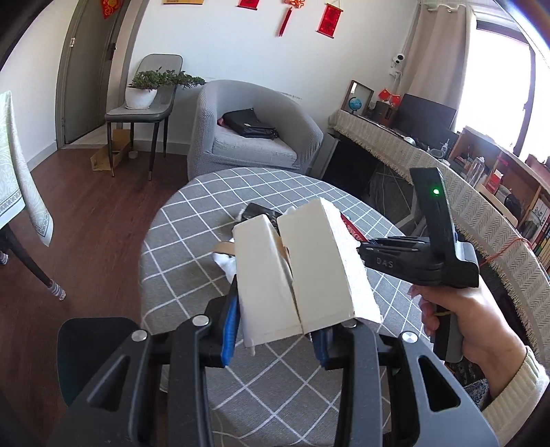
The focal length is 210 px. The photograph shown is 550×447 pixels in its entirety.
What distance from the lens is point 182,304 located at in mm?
166

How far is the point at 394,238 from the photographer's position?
24.3 cm

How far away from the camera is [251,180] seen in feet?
1.232

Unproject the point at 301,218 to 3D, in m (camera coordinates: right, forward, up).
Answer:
(0.015, 0.111, 0.005)

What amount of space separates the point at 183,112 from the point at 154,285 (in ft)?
5.168

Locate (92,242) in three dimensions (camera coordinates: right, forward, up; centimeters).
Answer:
(-80.9, 68.9, -6.6)

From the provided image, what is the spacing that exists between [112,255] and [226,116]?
1.064m

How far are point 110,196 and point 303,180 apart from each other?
111.0 centimetres

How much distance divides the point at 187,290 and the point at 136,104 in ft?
4.453

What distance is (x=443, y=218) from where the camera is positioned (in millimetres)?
131

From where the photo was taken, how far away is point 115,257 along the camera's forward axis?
2.277 feet

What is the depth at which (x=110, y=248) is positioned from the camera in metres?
0.709

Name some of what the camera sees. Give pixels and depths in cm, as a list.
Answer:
- folded white carton (303,272): 9.6 cm

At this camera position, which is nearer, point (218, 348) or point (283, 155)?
point (218, 348)

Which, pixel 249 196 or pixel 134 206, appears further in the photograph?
pixel 134 206

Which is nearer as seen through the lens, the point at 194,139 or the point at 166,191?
the point at 194,139

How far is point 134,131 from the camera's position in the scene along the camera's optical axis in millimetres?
1310

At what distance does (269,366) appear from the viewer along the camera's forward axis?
147 mm
